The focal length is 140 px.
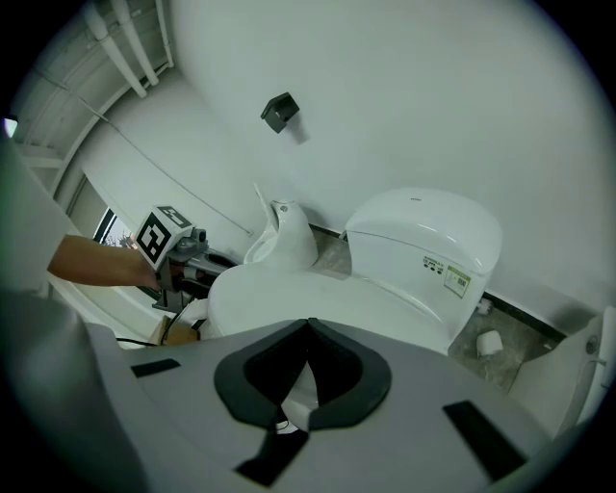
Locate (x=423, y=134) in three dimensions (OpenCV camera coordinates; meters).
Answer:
(0.325, -0.328, 0.281)

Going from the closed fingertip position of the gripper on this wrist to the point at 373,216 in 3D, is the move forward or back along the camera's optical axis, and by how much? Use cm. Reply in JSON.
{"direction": "forward", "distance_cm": 21.7}

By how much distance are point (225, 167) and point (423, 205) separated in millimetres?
1756

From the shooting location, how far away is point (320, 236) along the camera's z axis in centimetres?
155.1

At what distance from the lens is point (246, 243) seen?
5.816ft

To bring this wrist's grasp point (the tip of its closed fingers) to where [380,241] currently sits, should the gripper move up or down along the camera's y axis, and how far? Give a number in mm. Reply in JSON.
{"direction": "up", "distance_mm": 75}

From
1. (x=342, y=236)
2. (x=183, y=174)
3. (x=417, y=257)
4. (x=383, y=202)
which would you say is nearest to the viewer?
(x=417, y=257)

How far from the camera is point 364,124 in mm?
392

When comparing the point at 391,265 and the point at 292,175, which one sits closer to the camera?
the point at 391,265

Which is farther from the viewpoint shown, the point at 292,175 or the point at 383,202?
the point at 292,175

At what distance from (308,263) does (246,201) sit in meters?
1.044

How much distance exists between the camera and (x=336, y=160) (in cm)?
63.5

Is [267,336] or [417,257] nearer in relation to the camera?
[267,336]

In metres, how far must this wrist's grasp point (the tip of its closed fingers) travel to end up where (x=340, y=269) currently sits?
1.061

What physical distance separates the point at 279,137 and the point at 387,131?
696 millimetres

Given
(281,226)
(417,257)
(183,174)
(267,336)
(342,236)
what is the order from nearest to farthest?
(267,336) → (417,257) → (342,236) → (281,226) → (183,174)

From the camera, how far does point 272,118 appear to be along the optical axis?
0.534 m

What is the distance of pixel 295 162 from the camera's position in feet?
2.949

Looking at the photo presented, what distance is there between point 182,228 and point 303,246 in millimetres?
994

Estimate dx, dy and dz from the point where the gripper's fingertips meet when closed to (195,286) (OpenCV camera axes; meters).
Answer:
(-0.168, 0.004, 0.085)

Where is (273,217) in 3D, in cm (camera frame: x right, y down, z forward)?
(-24.4, -23.5, 100.9)

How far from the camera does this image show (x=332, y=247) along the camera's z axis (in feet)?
4.380

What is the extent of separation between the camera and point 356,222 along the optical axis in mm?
378

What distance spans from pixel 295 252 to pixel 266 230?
0.402 meters

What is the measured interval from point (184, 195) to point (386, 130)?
1.811m

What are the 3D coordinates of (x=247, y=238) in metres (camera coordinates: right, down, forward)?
(-0.760, -0.148, 1.758)

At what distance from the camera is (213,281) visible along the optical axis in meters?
0.186
